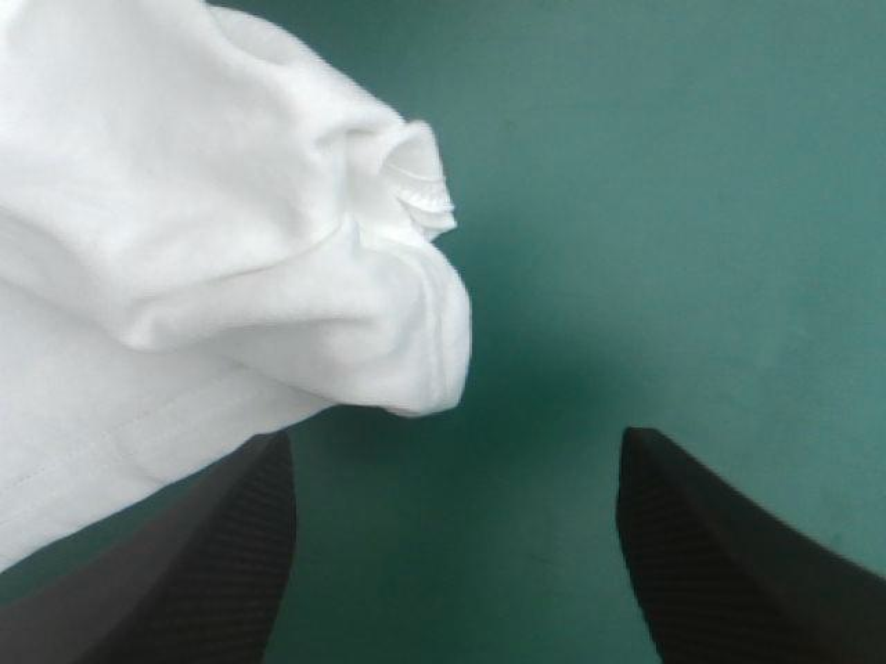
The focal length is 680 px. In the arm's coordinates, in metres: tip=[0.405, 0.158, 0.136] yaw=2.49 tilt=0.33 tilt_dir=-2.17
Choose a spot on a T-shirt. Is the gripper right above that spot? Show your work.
T-shirt: at (223, 208)
Going straight down, the gripper lands at: (450, 420)
Gap right in the image ≈ -0.047 m
Gap up in the image ≈ 0.050 m
Image right, in the arm's axes = (cos(yaw), sin(yaw)) = (cos(2.49), sin(2.49)) = (-0.795, 0.606)
Image up, in the arm's axes = (-sin(yaw), cos(yaw)) = (-0.606, -0.795)
Move = gap right * image right + gap up * image up = -0.047 * (-0.795, 0.606) + 0.050 * (-0.606, -0.795) = (0.007, -0.068) m
Goal = tip + move = (0.405, 0.158) + (0.007, -0.068) = (0.412, 0.090) m
Distance to move = sqrt(0.007^2 + (-0.068)^2) = 0.068 m
Lined up (within 0.02 m)? 0.068 >= 0.02, so no
